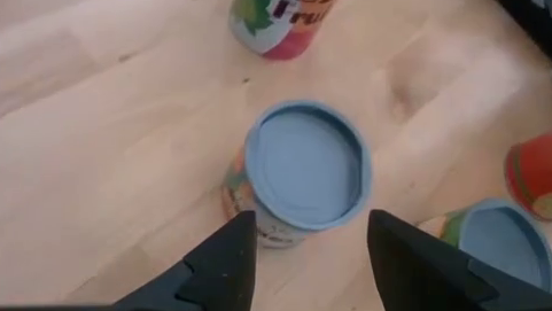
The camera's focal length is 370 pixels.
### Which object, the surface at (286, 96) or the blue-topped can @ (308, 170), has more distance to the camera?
The surface at (286, 96) sits farther back.

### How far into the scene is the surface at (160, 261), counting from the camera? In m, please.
Close to 0.187 m.

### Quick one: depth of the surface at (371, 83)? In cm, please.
Approximately 28.3 cm.

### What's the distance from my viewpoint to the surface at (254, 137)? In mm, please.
Depth: 168 mm.

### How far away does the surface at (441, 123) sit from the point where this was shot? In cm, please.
Looks like 29.0 cm.

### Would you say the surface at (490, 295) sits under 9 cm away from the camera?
yes

